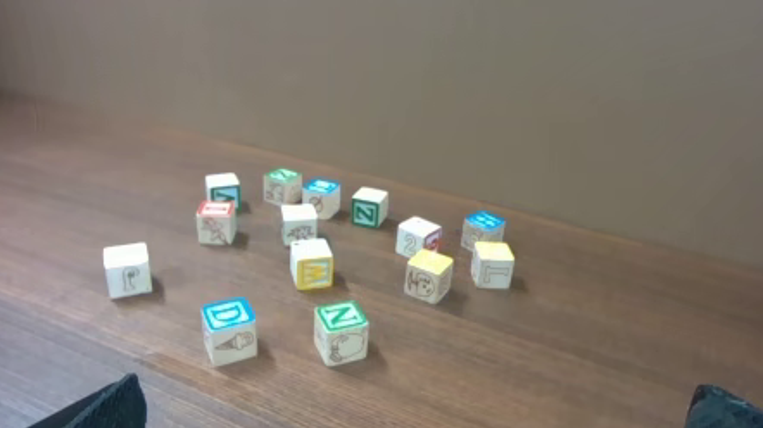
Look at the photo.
Were the aeroplane cube @ (311, 256) and the pale numbered cube @ (123, 258) swapped, would the camera then see the pale numbered cube @ (123, 258) to the right or left of the aeroplane cube @ (311, 256)? right
To grab the pale numbered cube @ (123, 258), should the operator jog the gripper to the left or right, as seen in the camera image? left
Which of the gripper's sides, right or left, faces the pale block @ (342, 327) from the wrist camera's view? left
If I widen the canvas only on the side where the aeroplane cube @ (311, 256) lies relative to the gripper, do I extend the left or right edge? left
